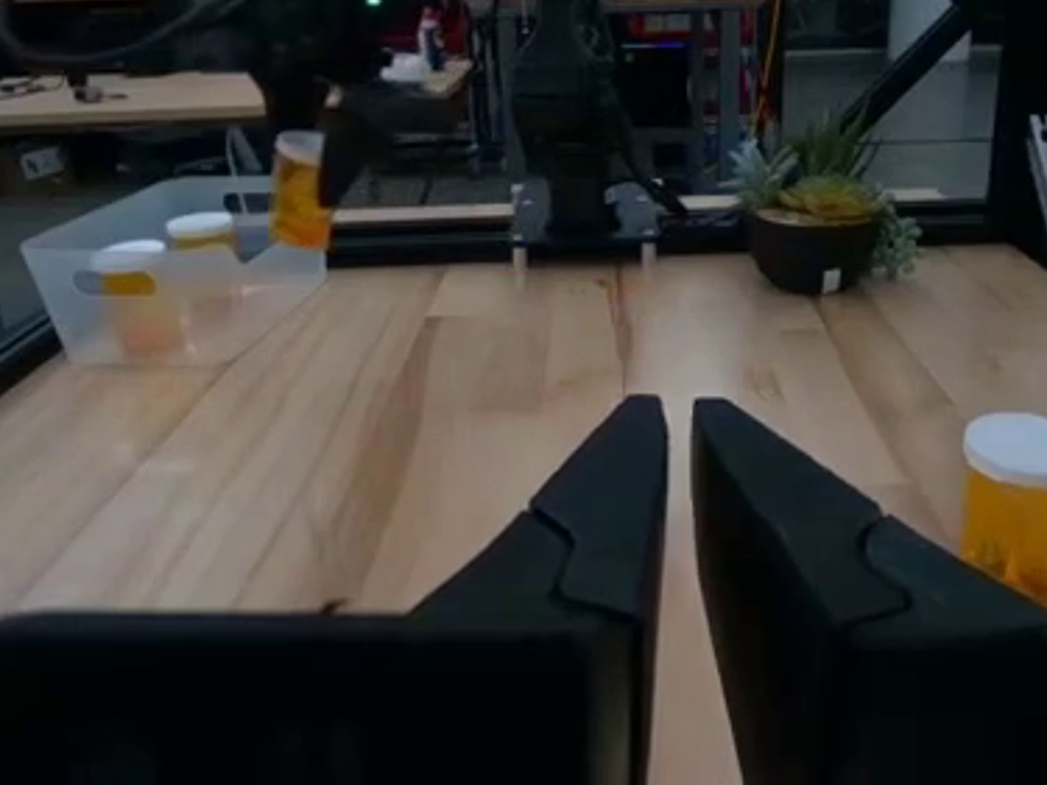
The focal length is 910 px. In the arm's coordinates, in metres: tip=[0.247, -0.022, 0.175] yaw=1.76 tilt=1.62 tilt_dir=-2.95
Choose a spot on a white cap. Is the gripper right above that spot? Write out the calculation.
White cap: at (1028, 451)
Where the gripper would land: below the image
Offset right in the image ≈ 0.143 m
Offset up in the image ≈ 0.205 m
Image right, in the arm's axes = (cos(yaw), sin(yaw)) = (cos(1.76), sin(1.76)) = (-0.188, 0.982)
Image up, in the arm's axes = (-sin(yaw), cos(yaw)) = (-0.982, -0.188)
Move = offset right × image right + offset up × image up = 0.143 × (-0.188, 0.982) + 0.205 × (-0.982, -0.188) = (-0.228, 0.102) m
New position = tip + move = (0.247, -0.022) + (-0.228, 0.102) = (0.019, 0.080) m
Distance to move = √((-0.228)² + 0.102²) = 0.250 m
Lined up (within 0.02 m)? 0.250 ≥ 0.02, so no
